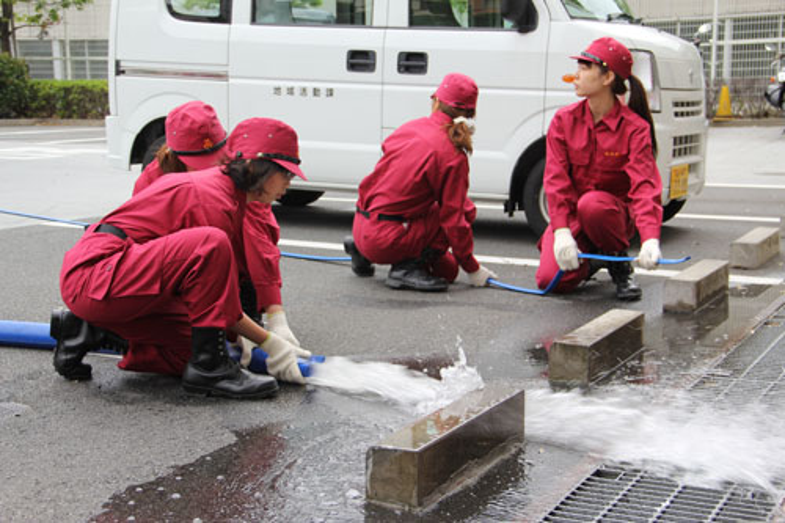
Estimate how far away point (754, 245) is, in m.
6.56
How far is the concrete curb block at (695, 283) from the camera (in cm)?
539.8
